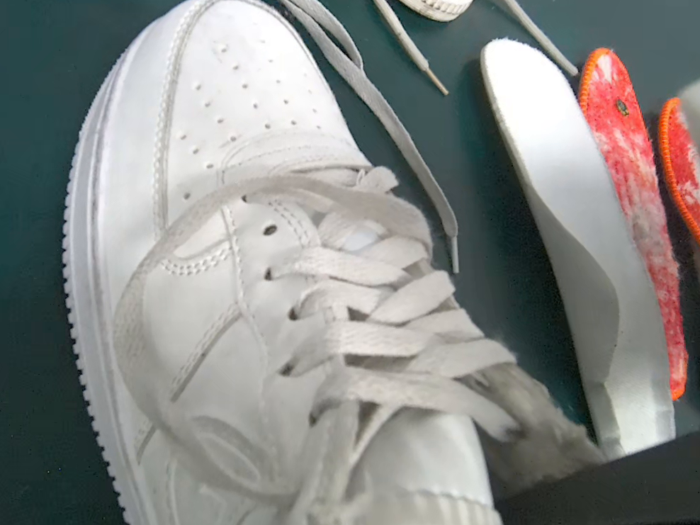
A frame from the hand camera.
Tell me the distance between the camera and the spot at pixel [260, 261]. (in centimeters) Number only.

11.9

What's the depth of the shoe at [249, 304] in this frame in centimeters? Number only.

11.2

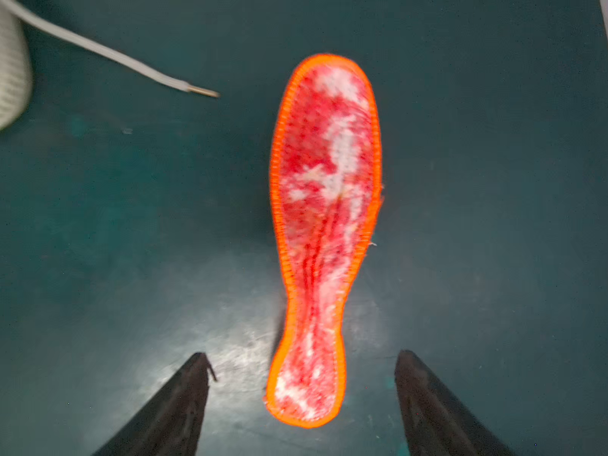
Tell me the distance between the camera and the spot at pixel [82, 44]. (in centimeters) Number only.

15.9

What's the depth of the spot at pixel [255, 427] in this frame in centimeters? Number only.

19.2

